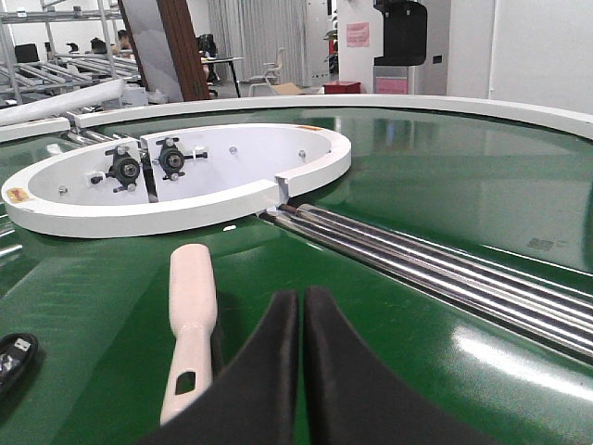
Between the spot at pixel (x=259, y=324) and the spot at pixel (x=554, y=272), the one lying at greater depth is the spot at pixel (x=554, y=272).
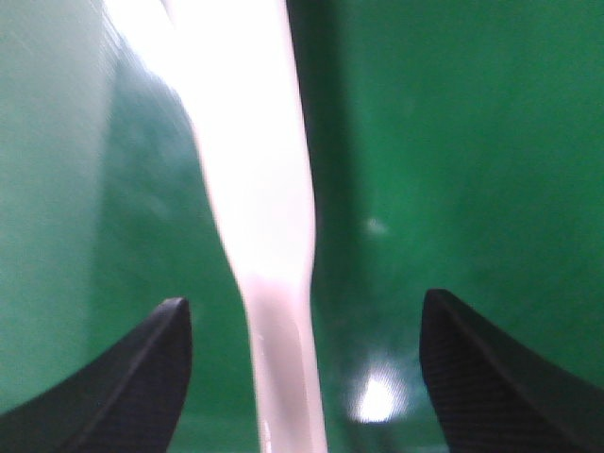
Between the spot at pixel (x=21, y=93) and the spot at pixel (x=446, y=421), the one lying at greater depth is the spot at pixel (x=21, y=93).
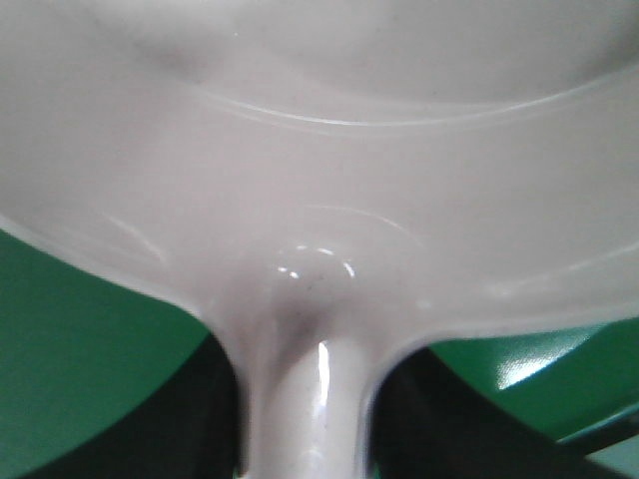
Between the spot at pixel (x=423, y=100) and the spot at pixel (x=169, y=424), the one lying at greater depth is the spot at pixel (x=423, y=100).
